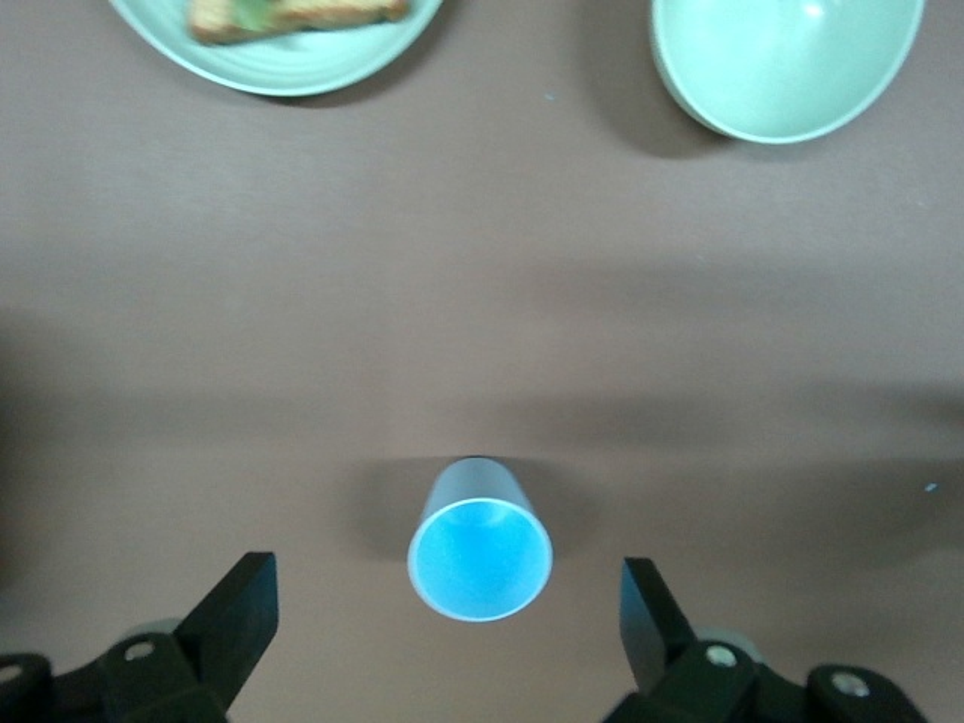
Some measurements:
Prompt: Hit the bowl at pixel (768, 71) sideways toward the farthest side edge of the frame. Which way is that, right or left?
Response: left

Prompt: Measuring sideways from the bowl at pixel (768, 71), which edge of the frame, right or left, could a ruler reach only in the longest distance?
Response: left

